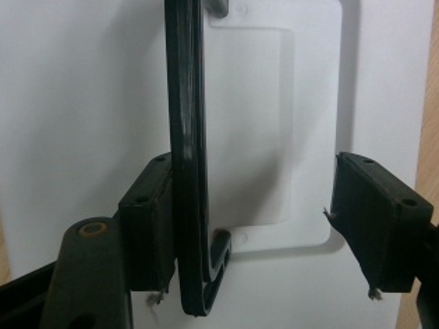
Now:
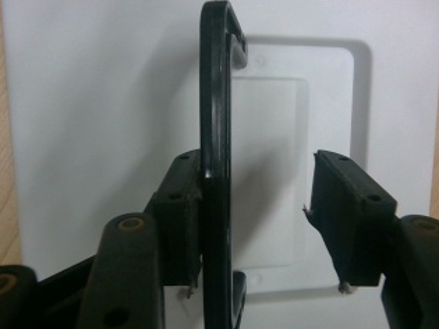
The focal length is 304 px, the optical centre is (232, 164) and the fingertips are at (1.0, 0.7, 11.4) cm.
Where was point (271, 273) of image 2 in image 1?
[257, 231]
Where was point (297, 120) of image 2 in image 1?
[282, 74]
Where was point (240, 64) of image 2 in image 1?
[221, 13]
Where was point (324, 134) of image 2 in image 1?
[310, 91]
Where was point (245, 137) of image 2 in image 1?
[226, 94]
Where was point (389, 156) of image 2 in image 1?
[377, 111]
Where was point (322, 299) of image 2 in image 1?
[312, 256]
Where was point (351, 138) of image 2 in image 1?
[339, 95]
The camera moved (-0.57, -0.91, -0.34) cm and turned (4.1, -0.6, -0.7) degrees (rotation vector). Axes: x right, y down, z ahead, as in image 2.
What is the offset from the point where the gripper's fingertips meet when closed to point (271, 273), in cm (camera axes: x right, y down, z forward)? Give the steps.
Same point in image 1: (257, 231)
Lens distortion: small
Corrected for the turn = (257, 231) rotated by (-4.1, 0.6, 0.7) degrees = (260, 255)
Parallax in y = 255 - 273 = -18 px
Pixels from centre = 255 - 164 = 91 px
Depth = (focal length * move down - pixels from centre * move ahead) / parallax = (304 * (-0.91) - 91 * (-0.34)) / (-18) = (-276.64 - (-30.94)) / (-18) = -245.7 / (-18) = 13.6 cm
Right of the camera = (x - centre x) * depth / focal length = (271 - 232) * 13.6 / 304 = 1.7 cm
Down from the camera = (y - centre y) * depth / focal length = (273 - 164) * 13.6 / 304 = 4.9 cm
Offset = (right, down, depth) - fingertips = (1.7, 4.9, 13.6) - (1.0, 0.7, 11.4) = (0.7, 4.2, 2.2) cm
Between the fingers? no
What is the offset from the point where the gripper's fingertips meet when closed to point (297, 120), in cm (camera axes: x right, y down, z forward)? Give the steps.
Same point in image 1: (282, 74)
Lens distortion: small
Corrected for the turn = (282, 74) rotated by (-4.1, 0.6, 0.7) degrees = (285, 98)
Parallax in y = 98 - 120 = -22 px
Pixels from centre = 98 - 164 = -66 px
Depth = (focal length * move down - pixels from centre * move ahead) / parallax = (304 * (-0.91) - (-66) * (-0.34)) / (-22) = (-276.64 - 22.44) / (-22) = -299.08 / (-22) = 13.6 cm
Right of the camera = (x - centre x) * depth / focal length = (297 - 232) * 13.6 / 304 = 2.9 cm
Down from the camera = (y - centre y) * depth / focal length = (120 - 164) * 13.6 / 304 = -2.0 cm
Offset = (right, down, depth) - fingertips = (2.9, -2.0, 13.6) - (1.0, 0.7, 11.4) = (1.9, -2.7, 2.2) cm
Between the fingers? no
